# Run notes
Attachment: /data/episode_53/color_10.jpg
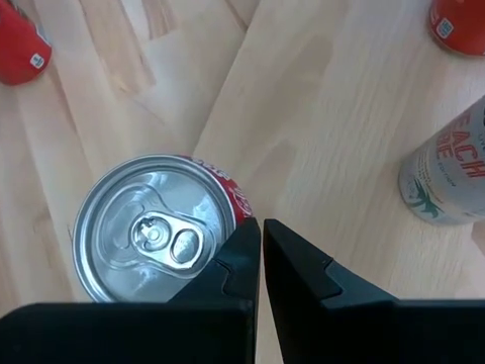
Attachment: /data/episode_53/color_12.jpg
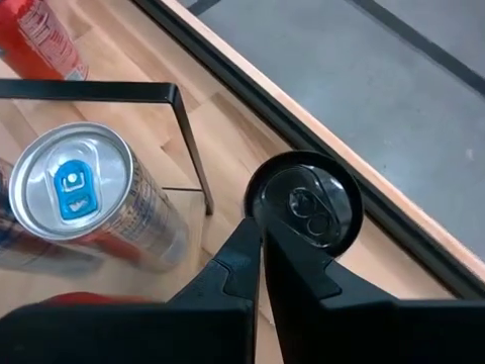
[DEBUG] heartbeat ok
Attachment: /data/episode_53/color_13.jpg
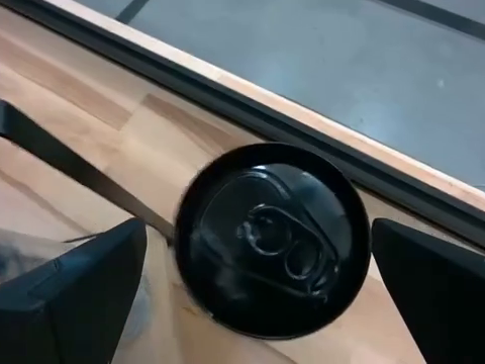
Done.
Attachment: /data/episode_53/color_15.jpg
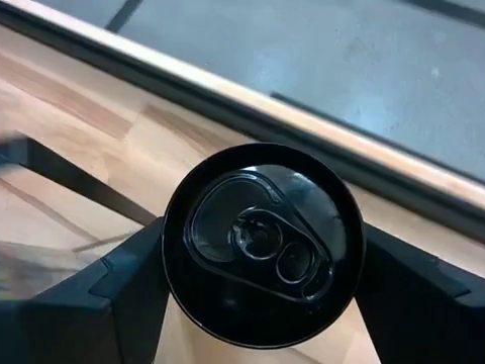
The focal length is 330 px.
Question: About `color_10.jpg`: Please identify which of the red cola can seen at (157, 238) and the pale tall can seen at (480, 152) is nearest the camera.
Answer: Closer: the red cola can

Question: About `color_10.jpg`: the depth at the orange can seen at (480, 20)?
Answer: About 0.214 metres from the camera.

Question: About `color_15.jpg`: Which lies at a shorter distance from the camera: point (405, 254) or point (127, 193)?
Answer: Point (405, 254) is closer.

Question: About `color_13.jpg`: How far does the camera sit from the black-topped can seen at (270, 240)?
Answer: The camera is 0.090 metres from the black-topped can seen at (270, 240).

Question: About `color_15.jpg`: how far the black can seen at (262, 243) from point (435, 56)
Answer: Just about 1.352 metres.

